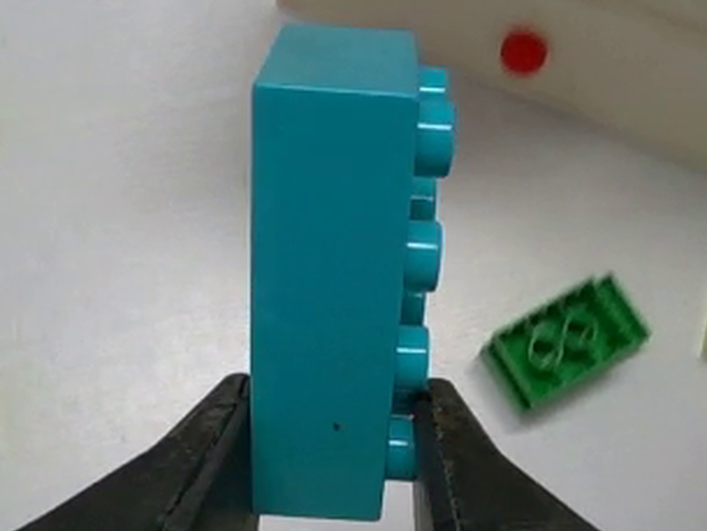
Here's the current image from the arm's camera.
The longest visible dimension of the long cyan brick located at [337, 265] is 70 millimetres.
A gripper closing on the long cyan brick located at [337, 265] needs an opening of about 24 millimetres.
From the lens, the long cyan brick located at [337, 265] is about 116 millimetres away.
